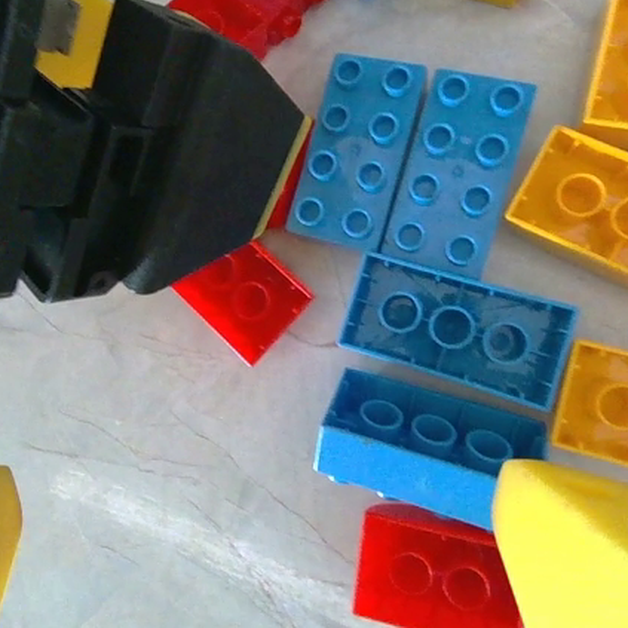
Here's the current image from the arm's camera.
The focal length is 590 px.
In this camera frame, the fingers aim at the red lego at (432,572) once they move down.
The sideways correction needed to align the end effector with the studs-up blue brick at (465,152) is 67mm right.
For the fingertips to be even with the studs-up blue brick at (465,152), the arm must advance 112mm.
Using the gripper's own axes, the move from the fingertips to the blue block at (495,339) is 74mm right, 24mm down and 83mm forward.
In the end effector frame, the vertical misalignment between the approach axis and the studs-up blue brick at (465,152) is 26mm up.
